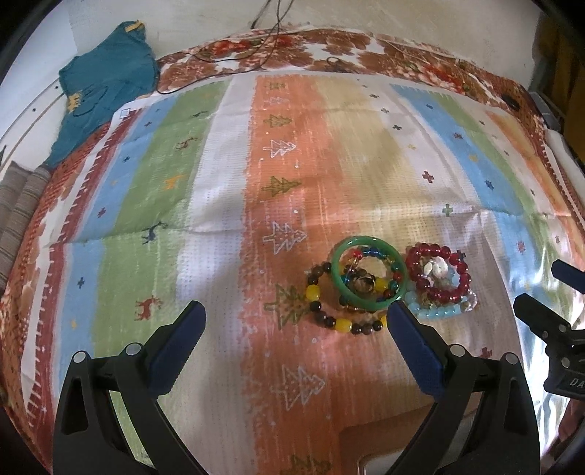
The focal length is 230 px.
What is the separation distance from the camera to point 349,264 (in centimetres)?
20.2

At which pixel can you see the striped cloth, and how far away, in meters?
(227, 183), 0.246 meters

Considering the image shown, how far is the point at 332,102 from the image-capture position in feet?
1.109

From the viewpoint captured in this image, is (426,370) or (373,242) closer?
(426,370)

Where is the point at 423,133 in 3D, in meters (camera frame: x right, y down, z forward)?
(0.211, -0.178, 0.300)

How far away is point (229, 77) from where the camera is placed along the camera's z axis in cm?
40.5

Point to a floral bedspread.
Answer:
(366,51)

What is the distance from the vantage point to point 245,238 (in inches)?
8.39

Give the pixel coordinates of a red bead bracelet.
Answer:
(439,272)

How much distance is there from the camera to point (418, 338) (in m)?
0.075

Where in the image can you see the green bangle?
(368, 274)

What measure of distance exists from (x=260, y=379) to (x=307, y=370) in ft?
0.122

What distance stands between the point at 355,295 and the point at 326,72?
519mm

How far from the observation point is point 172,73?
0.449 meters

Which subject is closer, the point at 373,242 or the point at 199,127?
the point at 373,242

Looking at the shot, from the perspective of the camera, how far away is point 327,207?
229mm

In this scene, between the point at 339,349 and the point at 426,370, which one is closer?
the point at 426,370

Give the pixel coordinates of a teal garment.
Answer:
[106, 84]

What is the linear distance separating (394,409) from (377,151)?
0.977ft

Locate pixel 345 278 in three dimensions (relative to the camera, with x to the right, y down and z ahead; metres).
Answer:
(0.043, 0.034, 0.193)

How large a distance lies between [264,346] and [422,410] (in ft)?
0.501

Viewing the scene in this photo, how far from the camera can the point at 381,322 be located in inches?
6.85
